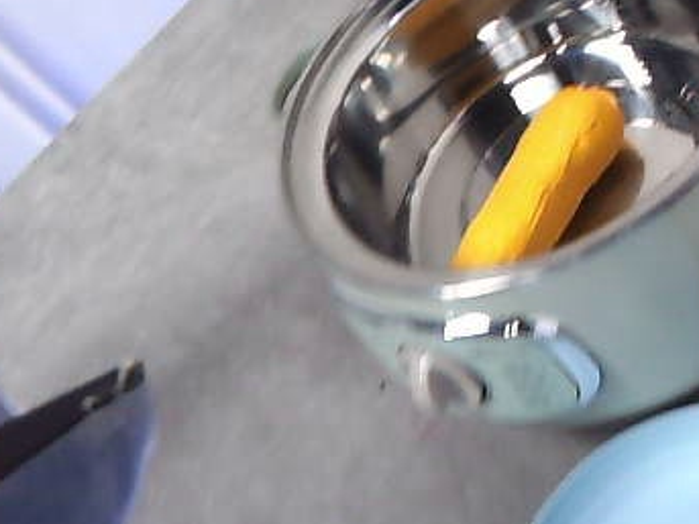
Report the depth value at pixel x=188, y=249.
66.4 cm
Camera distance of pixel x=72, y=372?
65.2 cm
Depth to pixel x=412, y=62, please.
47.5 cm
Pixel x=610, y=337 vs pixel x=210, y=516, which is nearer the lens?
pixel x=610, y=337
Pixel x=606, y=119 is how far from the camera?
42.2 cm
What is the distance between the camera and pixel x=677, y=315?
34.2 cm
Can you measure pixel x=210, y=516 to pixel x=72, y=372?
18.4 cm
